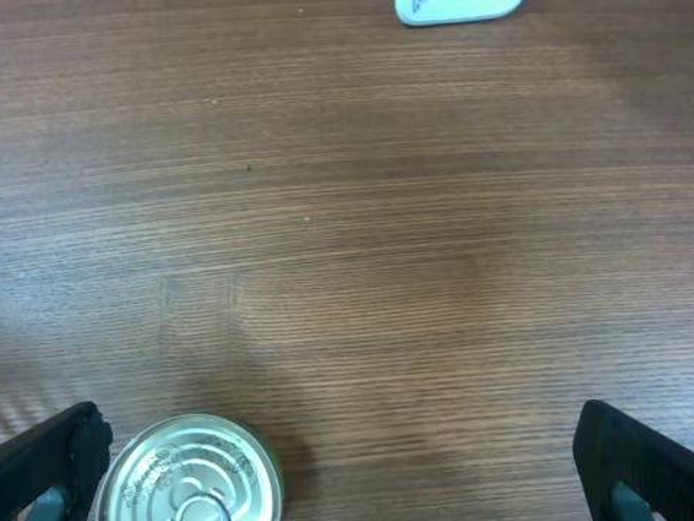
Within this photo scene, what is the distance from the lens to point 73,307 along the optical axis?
248 millimetres

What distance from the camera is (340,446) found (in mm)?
232

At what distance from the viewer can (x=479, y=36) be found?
1.028ft

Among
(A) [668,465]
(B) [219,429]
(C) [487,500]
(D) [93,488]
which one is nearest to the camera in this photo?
(A) [668,465]

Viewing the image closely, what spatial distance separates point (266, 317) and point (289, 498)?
3.51 inches

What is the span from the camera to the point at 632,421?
81 mm

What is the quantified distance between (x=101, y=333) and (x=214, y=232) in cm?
7.9

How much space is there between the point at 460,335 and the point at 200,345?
0.452 feet

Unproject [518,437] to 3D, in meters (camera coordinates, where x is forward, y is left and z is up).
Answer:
(0.237, -0.087, -0.090)

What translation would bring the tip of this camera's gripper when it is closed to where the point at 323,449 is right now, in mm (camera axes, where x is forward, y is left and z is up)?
(136, 10, -59)

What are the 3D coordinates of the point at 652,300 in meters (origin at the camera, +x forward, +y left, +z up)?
(0.262, -0.171, -0.022)

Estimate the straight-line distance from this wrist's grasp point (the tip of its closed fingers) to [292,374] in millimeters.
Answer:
151

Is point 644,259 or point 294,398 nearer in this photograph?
point 294,398

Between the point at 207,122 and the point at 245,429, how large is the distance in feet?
0.600

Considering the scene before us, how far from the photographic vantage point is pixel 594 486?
0.088 metres

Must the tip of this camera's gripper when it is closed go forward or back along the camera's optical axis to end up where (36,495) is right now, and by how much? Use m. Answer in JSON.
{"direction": "back", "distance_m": 0.021}

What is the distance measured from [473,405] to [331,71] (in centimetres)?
21.8

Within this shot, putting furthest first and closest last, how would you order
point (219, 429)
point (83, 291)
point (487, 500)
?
1. point (83, 291)
2. point (487, 500)
3. point (219, 429)

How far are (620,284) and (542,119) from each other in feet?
0.366

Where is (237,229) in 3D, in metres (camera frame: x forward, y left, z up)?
(0.265, 0.062, 0.018)

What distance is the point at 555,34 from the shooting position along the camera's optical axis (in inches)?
12.50

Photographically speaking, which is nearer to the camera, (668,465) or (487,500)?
(668,465)

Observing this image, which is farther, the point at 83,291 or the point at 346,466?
the point at 83,291

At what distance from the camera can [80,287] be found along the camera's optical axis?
0.251m

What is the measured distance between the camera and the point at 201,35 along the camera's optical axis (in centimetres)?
30.5

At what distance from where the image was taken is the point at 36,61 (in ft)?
0.965

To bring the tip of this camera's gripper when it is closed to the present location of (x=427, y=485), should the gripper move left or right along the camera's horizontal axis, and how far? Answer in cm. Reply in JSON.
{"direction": "right", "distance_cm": 4.1}
